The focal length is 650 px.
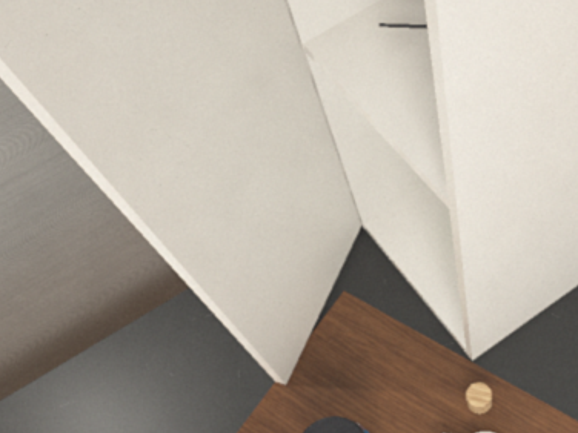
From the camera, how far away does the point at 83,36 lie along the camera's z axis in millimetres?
411

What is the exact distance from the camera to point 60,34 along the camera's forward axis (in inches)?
15.66

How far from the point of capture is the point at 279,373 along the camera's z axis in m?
0.735

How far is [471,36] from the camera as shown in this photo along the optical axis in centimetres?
35.5

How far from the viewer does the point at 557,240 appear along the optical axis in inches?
23.72

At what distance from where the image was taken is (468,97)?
38.9 cm

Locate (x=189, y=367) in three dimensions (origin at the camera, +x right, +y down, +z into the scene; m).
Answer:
(-0.118, 0.184, 0.812)

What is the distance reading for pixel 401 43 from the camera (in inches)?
22.87

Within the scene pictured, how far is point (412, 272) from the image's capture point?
0.784 metres

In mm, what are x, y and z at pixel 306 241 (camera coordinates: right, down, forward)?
(20, 28, 721)

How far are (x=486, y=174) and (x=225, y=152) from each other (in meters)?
0.213

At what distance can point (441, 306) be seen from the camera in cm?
74.8

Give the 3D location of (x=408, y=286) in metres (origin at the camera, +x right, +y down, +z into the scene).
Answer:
(0.145, 0.085, 0.790)
